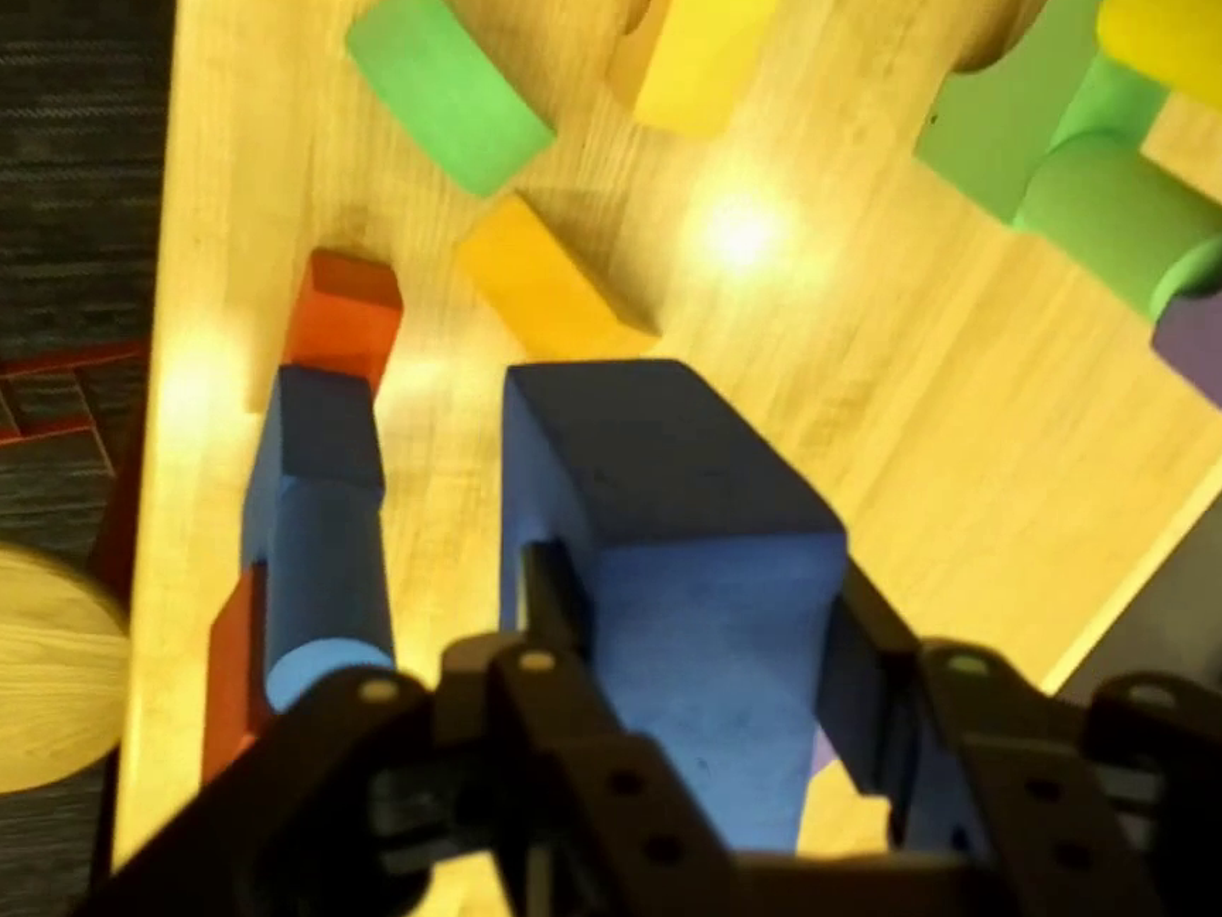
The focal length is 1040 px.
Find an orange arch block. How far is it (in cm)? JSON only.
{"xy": [350, 299], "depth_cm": 39.4}
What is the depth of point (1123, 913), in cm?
7.9
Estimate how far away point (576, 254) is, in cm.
43.1
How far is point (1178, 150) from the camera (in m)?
0.46
